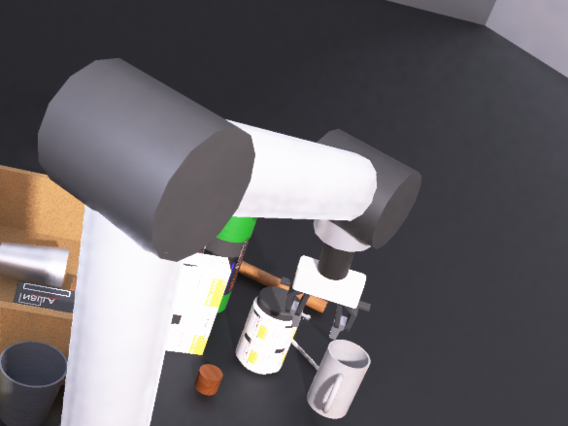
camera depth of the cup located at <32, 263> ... 1.23 metres
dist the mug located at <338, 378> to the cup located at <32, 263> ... 0.52 metres
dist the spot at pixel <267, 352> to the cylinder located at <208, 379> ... 0.12 metres
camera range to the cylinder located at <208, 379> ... 1.17 metres
